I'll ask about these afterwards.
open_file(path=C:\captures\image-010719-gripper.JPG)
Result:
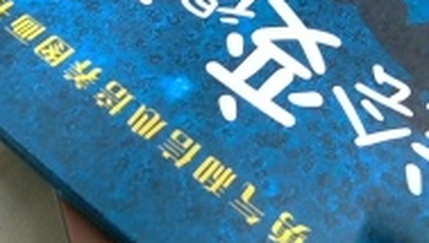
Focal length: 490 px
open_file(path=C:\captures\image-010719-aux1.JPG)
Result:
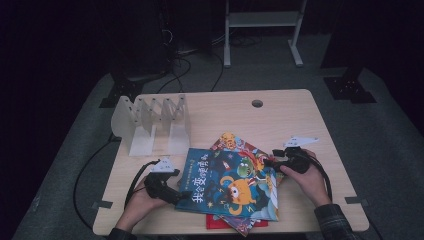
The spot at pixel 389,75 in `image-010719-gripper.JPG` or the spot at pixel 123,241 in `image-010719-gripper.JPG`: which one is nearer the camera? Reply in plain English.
It looks like the spot at pixel 123,241 in `image-010719-gripper.JPG` is nearer.
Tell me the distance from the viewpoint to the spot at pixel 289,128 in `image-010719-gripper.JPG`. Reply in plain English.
Approximately 11 cm.
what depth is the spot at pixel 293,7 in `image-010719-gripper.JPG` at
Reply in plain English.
That's 13 cm.
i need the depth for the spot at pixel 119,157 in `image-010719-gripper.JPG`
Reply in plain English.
Depth: 9 cm.
